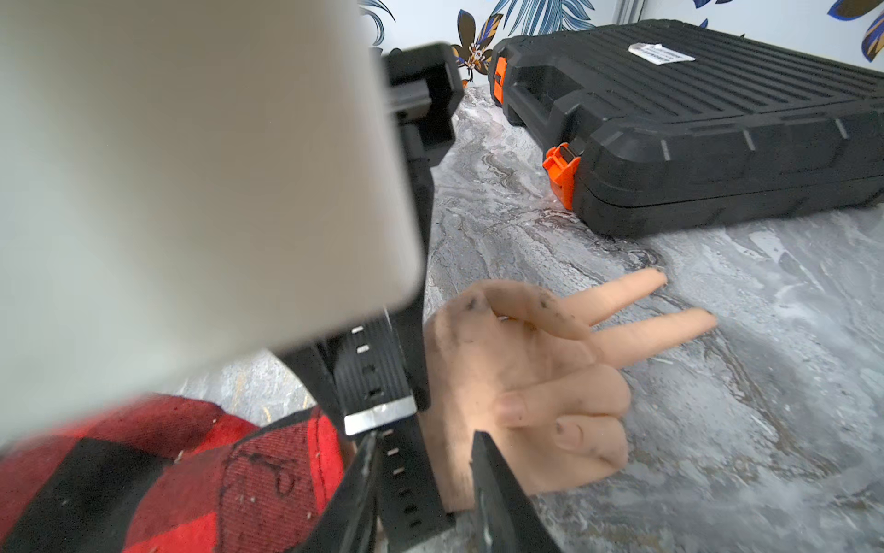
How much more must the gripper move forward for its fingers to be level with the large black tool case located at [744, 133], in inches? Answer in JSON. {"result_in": 6.7}
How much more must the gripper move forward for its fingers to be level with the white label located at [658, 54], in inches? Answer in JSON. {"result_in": 13.2}
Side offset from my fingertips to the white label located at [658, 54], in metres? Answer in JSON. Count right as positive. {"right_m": 0.246}
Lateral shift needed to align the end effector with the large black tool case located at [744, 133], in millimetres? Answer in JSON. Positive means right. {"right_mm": 217}
